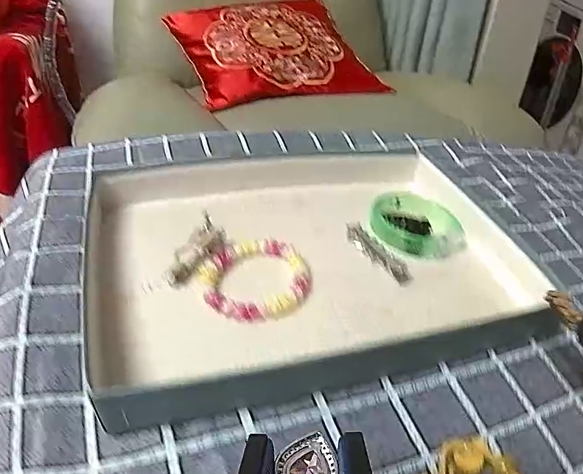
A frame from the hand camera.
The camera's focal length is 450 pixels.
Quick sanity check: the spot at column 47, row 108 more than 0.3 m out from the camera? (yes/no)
yes
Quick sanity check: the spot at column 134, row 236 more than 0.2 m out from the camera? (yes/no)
yes
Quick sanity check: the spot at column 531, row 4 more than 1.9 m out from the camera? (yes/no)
no
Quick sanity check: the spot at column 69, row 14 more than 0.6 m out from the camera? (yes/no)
yes
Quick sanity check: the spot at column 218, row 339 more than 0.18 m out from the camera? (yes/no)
yes
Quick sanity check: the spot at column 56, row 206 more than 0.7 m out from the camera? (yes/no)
no
